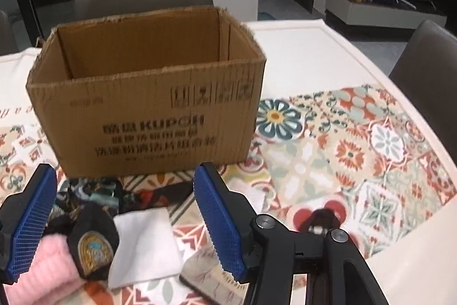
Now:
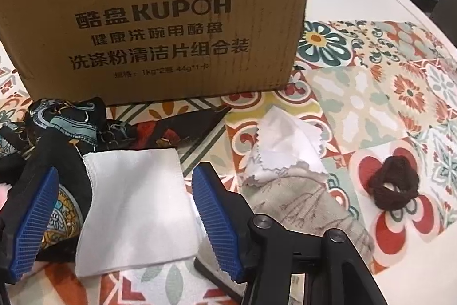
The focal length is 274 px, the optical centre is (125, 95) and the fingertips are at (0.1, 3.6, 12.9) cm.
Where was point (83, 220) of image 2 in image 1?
[113, 255]
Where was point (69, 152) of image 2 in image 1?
[102, 214]
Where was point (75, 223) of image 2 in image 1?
[108, 256]
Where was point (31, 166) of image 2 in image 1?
[78, 224]
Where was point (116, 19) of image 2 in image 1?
[129, 129]
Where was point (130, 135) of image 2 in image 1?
[136, 200]
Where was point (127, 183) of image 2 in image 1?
[138, 232]
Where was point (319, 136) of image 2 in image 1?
[263, 197]
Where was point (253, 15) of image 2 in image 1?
[218, 124]
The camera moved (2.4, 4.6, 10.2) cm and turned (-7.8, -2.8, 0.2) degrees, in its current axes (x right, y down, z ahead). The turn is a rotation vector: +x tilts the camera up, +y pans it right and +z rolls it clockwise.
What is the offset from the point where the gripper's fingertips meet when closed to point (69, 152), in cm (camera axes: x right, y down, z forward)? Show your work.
Match in image 1: (102, 214)
Lens distortion: small
Without the rotation = (102, 214) rotated by (7.8, 2.8, -0.2) degrees = (117, 172)
Disparity in x = 117 - 69 = 48 px
Pixels from centre = 117 - 125 = -8 px
Depth = (focal length · move right - pixels from centre · move ahead) / disparity = (274 · 2.4 - (-8) · 10.2) / 48 = (657.6 - (-81.6)) / 48 = 739.2 / 48 = 15.4 cm
Right of the camera = (x - centre x) · depth / focal length = (69 - 125) · 15.4 / 274 = -3.1 cm
Down from the camera = (y - centre y) · depth / focal length = (152 - 95) · 15.4 / 274 = 3.2 cm
Offset = (right, down, depth) - fingertips = (-3.1, 3.2, 15.4) - (0.1, 3.6, 12.9) = (-3.2, -0.4, 2.5) cm
Is that point where the fingertips would close? no
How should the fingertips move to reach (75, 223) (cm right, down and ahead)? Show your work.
Match in image 1: (108, 256)
Lens distortion: large, but it mostly cancels out here
Without the rotation = (108, 256) rotated by (7.8, 2.8, -0.2) degrees = (123, 209)
Disparity in x = 123 - 75 = 48 px
Pixels from centre = 123 - 125 = -2 px
Depth = (focal length · move right - pixels from centre · move ahead) / disparity = (274 · 2.4 - (-2) · 10.2) / 48 = (657.6 - (-20.4)) / 48 = 678 / 48 = 14.1 cm
Right of the camera ≈ -2.8 cm
Down from the camera ≈ 7.2 cm
Offset = (right, down, depth) - fingertips = (-2.8, 7.2, 14.1) - (0.1, 3.6, 12.9) = (-2.9, 3.6, 1.2) cm
Is that point where the fingertips would close? no
